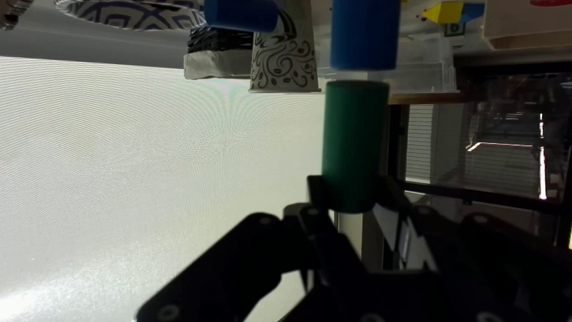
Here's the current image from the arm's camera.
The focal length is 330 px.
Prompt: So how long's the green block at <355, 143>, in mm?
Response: Approximately 60 mm

